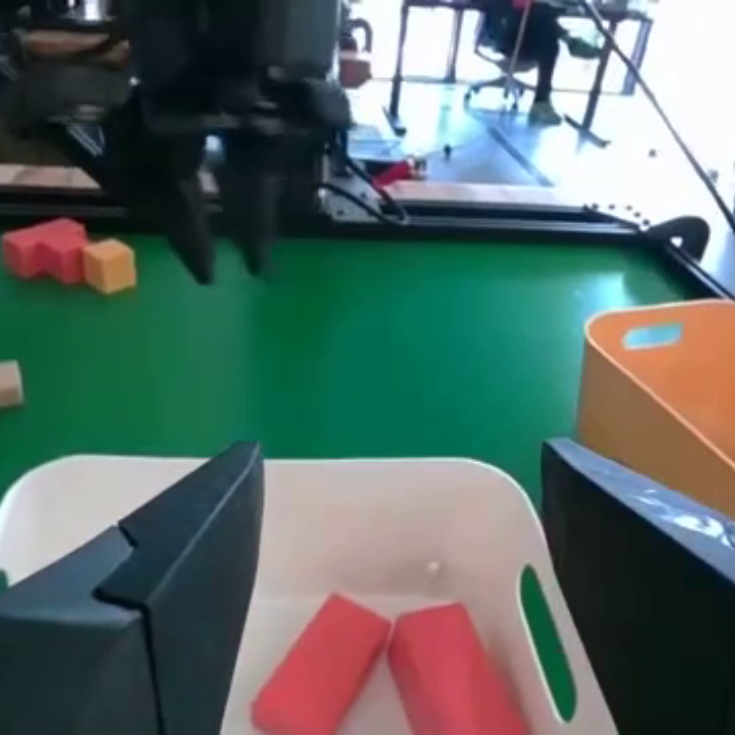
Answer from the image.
> State the up/down offset of the red block @ x=305, y=701 from the gripper's pointing line in the tool frame.
a: 14.2 cm down b: 14.2 cm up
a: 14.2 cm down
> How far across, left or right, is the red block @ x=305, y=701 from the jaws?
a: 2.8 cm left b: 2.8 cm right
a: 2.8 cm left
> In gripper-forward terms, how far away is the red block @ x=305, y=701 from the tips?
a: 14.6 cm b: 25.5 cm c: 4.8 cm d: 8.4 cm
d: 8.4 cm
